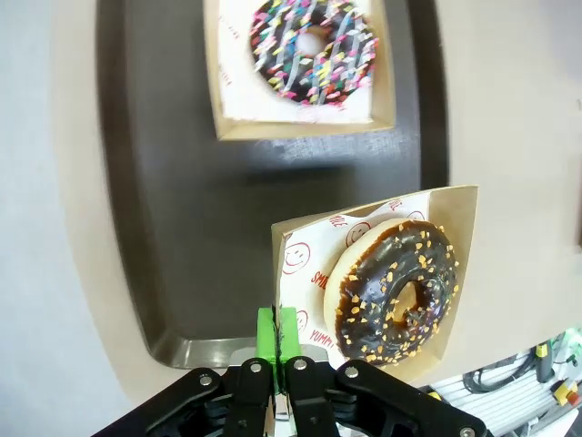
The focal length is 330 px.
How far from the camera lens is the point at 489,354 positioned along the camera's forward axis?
14.41 inches

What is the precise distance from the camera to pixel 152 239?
27.6 centimetres

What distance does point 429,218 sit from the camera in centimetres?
18.9

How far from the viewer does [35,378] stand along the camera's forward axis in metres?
0.310

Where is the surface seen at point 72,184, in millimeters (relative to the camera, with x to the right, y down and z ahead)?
(-200, -35, 255)

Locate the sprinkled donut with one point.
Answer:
(315, 50)

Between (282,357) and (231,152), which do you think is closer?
(282,357)

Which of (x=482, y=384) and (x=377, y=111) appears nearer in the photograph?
(x=377, y=111)

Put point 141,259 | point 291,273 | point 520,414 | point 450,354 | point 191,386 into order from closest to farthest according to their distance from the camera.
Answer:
point 191,386, point 291,273, point 141,259, point 450,354, point 520,414

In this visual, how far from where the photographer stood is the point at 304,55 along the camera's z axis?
8.26 inches

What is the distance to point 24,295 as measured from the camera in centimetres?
27.8

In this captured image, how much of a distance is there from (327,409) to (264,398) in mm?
19

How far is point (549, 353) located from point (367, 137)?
714 mm

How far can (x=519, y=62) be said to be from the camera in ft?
0.875

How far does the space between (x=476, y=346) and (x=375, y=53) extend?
1.196 feet

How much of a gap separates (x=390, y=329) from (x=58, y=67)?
33.9 centimetres

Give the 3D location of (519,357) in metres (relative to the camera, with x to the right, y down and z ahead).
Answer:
(0.526, 0.308, 0.578)

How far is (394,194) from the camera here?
11.27 inches

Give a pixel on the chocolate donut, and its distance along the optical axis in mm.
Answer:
[396,291], 161 mm

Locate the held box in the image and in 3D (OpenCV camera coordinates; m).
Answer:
(455, 206), at (0.099, -0.010, 0.180)
